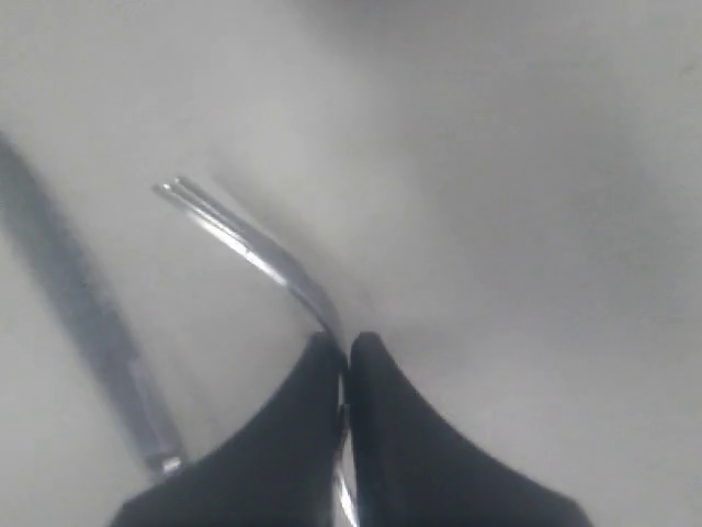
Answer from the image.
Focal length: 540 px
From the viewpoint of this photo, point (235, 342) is 15.2 centimetres away.
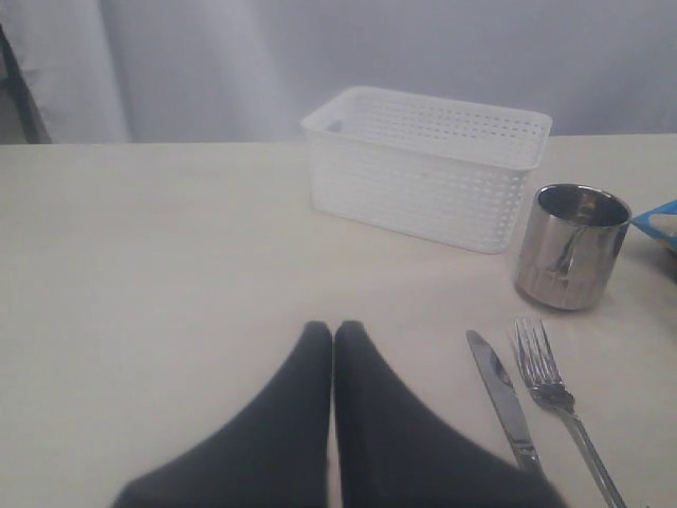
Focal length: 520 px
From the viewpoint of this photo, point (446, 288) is 43.6 centimetres away.
